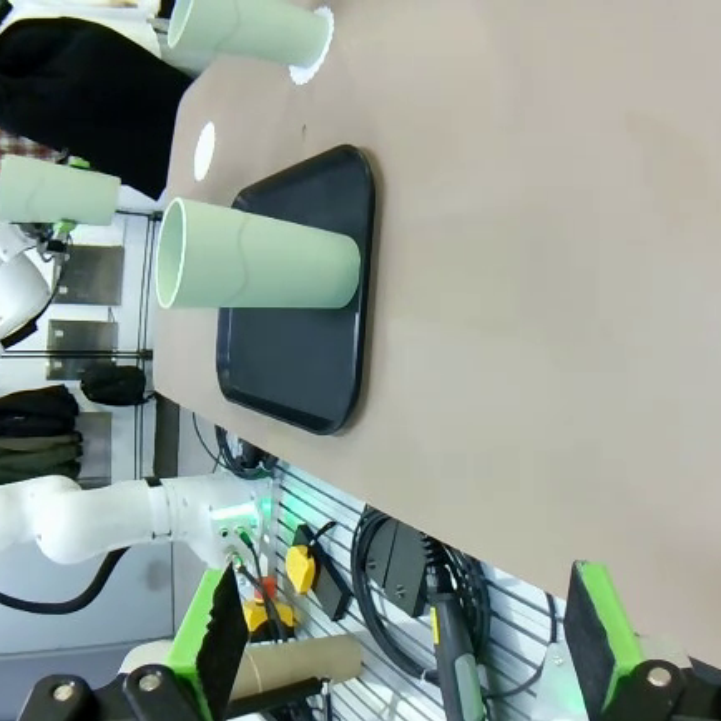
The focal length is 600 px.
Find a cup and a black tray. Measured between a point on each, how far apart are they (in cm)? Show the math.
Cup: pixel (223, 256), depth: about 42.1 cm
Black tray: pixel (289, 364), depth: about 61.4 cm
Offset in the image plane: about 6.7 cm
Depth offset = 61.4 - 42.1 = 19.3 cm
Straight-line distance = sqrt(offset in the image plane^2 + depth offset^2) = sqrt(6.7^2 + 19.3^2) = 20.4 cm
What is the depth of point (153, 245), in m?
4.01
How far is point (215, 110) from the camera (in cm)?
84.2
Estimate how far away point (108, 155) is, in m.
1.64
